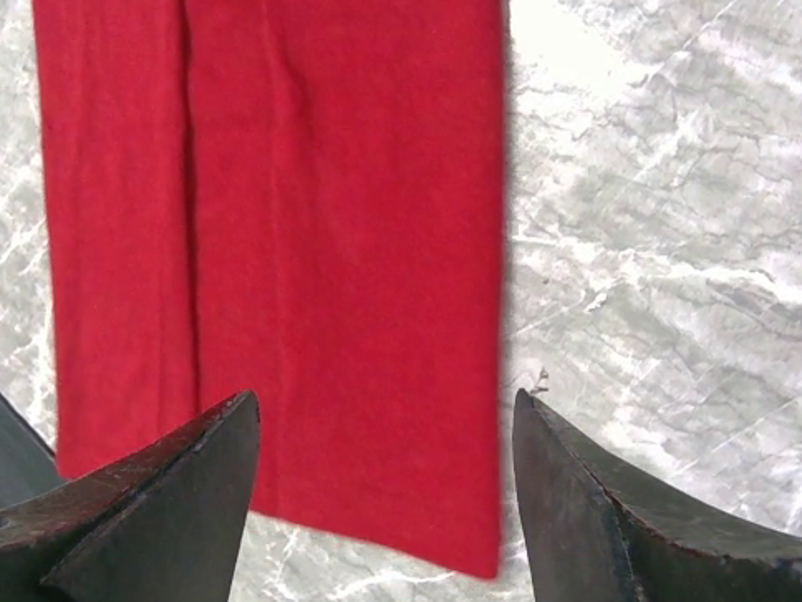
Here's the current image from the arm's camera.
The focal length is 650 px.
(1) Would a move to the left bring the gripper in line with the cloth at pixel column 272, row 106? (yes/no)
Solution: Yes
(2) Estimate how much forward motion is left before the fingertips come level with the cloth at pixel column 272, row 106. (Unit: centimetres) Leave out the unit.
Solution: 18.6
